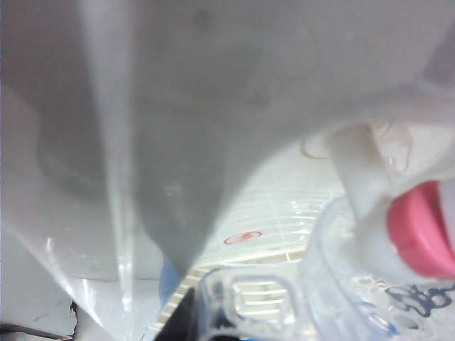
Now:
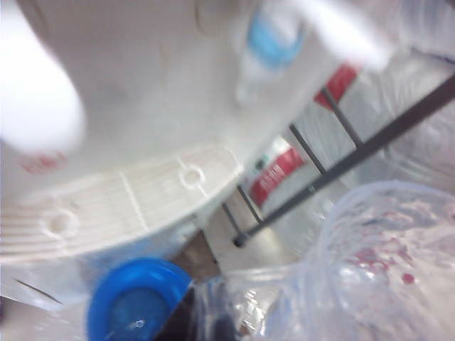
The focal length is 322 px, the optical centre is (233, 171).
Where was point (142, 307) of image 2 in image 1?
out of view
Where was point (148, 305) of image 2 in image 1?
out of view
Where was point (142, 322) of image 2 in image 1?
out of view
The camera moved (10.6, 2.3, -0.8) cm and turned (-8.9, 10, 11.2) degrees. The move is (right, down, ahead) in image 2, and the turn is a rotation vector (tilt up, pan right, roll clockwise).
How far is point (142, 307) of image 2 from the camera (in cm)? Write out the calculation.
Same point in image 1: out of view, so can't triangulate
Estimated depth ≈ 68.9 cm
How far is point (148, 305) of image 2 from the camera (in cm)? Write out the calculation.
Same point in image 1: out of view, so can't triangulate
Estimated depth ≈ 69.5 cm
